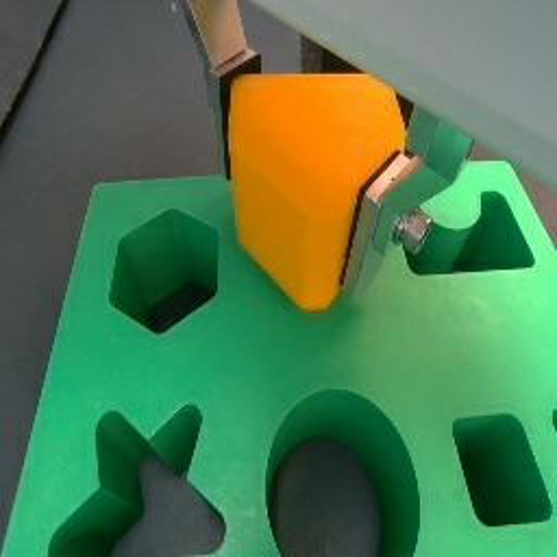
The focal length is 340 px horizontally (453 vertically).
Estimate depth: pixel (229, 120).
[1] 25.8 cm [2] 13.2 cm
[2] 13.2 cm
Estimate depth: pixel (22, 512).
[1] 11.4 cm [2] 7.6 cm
[1] 11.4 cm
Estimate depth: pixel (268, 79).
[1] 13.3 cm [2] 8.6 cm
[1] 13.3 cm
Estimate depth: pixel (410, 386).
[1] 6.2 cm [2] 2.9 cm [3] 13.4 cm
[3] 13.4 cm
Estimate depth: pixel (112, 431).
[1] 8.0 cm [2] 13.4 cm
[2] 13.4 cm
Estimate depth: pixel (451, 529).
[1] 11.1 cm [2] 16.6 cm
[1] 11.1 cm
